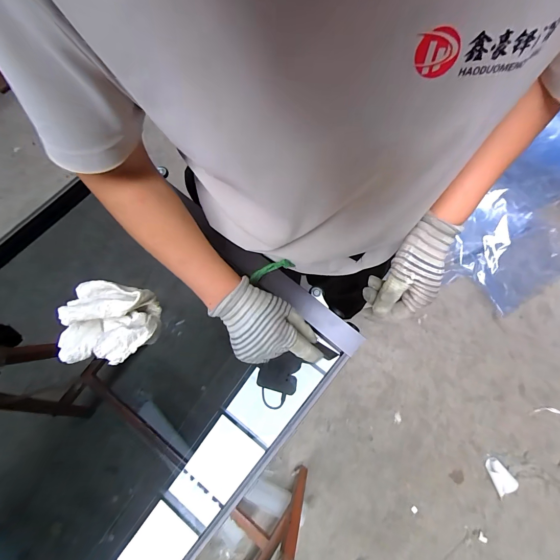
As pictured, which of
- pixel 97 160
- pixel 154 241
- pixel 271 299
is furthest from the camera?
pixel 271 299

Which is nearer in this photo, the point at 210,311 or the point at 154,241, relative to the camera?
the point at 154,241

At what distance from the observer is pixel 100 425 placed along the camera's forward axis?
127.7 cm

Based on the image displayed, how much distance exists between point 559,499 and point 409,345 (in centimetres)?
71.7

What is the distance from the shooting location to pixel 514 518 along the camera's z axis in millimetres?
1078

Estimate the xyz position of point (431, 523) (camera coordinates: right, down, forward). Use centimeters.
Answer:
(54.3, 87.2, 108.0)

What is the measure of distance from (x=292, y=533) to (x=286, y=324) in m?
0.728

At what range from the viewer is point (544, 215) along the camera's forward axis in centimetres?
132.4

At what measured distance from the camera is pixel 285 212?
27.6 cm

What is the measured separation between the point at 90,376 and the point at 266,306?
3.303ft

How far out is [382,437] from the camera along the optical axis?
117.1 cm

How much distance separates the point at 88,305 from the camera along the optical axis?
0.385 meters

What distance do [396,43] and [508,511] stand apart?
5.039 ft

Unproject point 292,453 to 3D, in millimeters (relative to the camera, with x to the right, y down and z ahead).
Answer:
(47, 653, 1135)

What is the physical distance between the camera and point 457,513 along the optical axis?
3.582 feet

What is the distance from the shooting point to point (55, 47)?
19.2cm

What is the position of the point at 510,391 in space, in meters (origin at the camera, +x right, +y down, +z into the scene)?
(0.914, 0.441, 1.196)

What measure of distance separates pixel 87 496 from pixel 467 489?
1.452m

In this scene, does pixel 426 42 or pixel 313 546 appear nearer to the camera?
pixel 426 42

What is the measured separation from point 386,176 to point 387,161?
0.047ft

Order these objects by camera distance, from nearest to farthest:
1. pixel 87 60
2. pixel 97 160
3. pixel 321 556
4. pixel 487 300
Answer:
1. pixel 87 60
2. pixel 97 160
3. pixel 321 556
4. pixel 487 300

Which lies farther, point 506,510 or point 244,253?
point 506,510

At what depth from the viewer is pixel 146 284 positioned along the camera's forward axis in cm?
131.3
